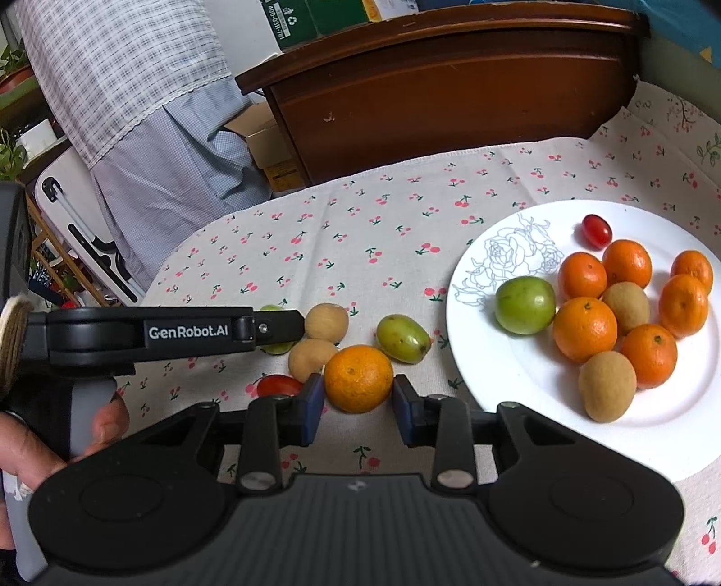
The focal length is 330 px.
**Question:** Which is further into the scene, the point at column 173, row 95 or the point at column 368, row 31?
**Answer:** The point at column 173, row 95.

**Question:** Range to the point at column 112, row 126?
**Answer:** 423 mm.

**Question:** Between the point at column 561, row 178 and the point at column 140, row 437, which is further from where the shot was taken?
**Answer:** The point at column 561, row 178.

**Question:** Calculate the distance from the point at column 173, row 95 to the point at column 288, row 23.
**Answer:** 313 mm.

**Question:** Please report the distance between the lens and the point at column 281, row 129.
**Answer:** 393 mm.

**Question:** How far away does the point at column 288, row 23 sit from the point where this was shot?
**Answer:** 272 mm.

**Question:** What's the length of the vector from the point at column 561, row 178 to the point at column 112, row 126?
**Answer:** 680 mm.

